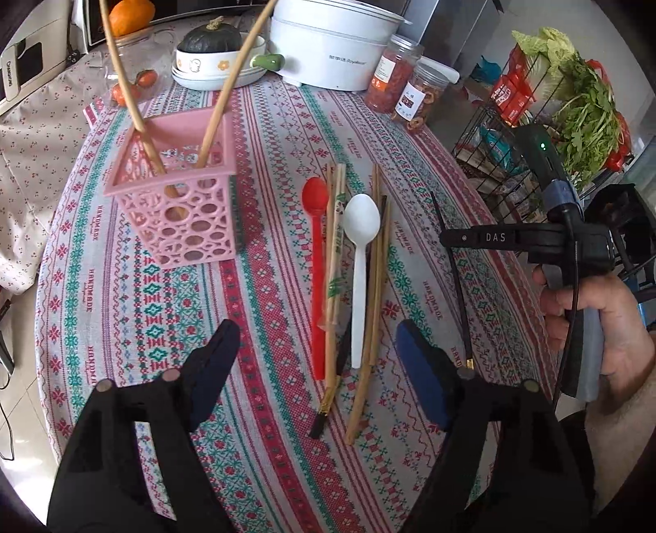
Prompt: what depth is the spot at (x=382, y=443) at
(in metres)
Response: 0.148

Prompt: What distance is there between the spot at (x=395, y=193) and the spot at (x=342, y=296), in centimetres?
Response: 14.9

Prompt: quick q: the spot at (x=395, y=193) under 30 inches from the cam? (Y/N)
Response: Y

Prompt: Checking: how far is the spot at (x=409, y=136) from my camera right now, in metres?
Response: 0.359

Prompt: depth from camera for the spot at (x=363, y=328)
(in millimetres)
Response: 180

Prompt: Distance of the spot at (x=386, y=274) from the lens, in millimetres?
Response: 223

